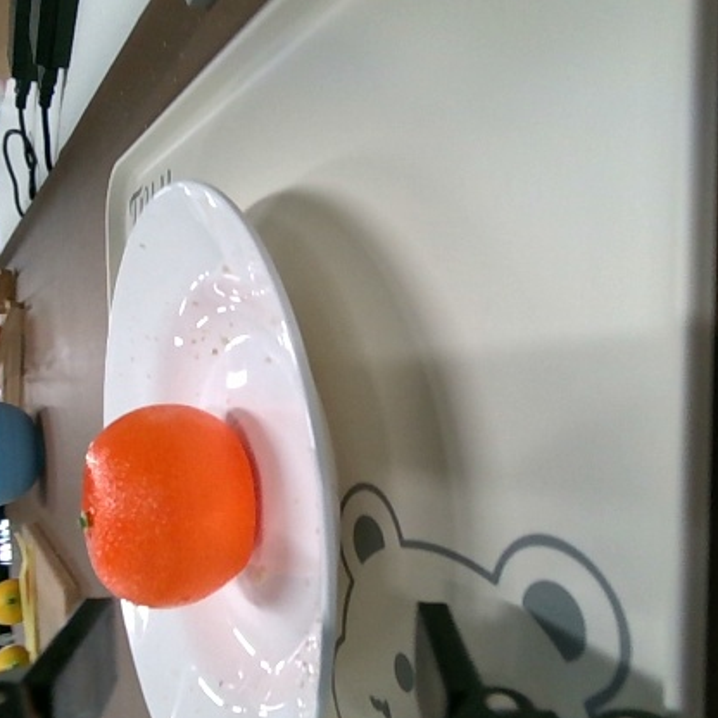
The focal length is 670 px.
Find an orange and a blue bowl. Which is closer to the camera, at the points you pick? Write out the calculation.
Orange: pixel (168, 484), depth ≈ 22.9 cm
Blue bowl: pixel (11, 435), depth ≈ 81.5 cm
Comparison: 22.9 < 81.5
Closer: orange
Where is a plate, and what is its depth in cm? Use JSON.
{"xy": [233, 665], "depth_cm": 26.2}
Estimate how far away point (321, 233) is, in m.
0.216
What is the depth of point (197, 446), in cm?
23.8
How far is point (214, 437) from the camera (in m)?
0.244
